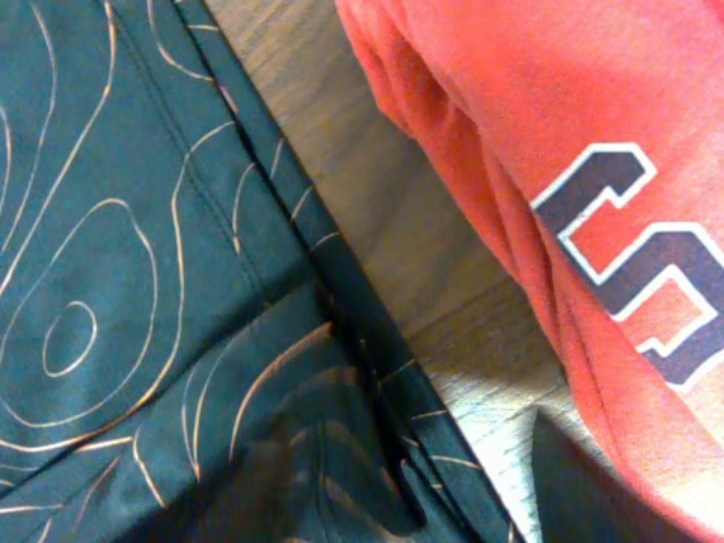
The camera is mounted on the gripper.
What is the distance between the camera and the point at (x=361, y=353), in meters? About 0.135 m.
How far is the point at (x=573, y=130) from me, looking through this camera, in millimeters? About 92 mm.
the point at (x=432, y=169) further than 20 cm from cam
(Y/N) N.
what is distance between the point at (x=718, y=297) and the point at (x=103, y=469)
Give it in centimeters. About 17.6 cm.
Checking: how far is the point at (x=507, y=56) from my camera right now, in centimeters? About 9.5 cm.
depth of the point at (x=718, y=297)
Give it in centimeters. About 8.8 cm.
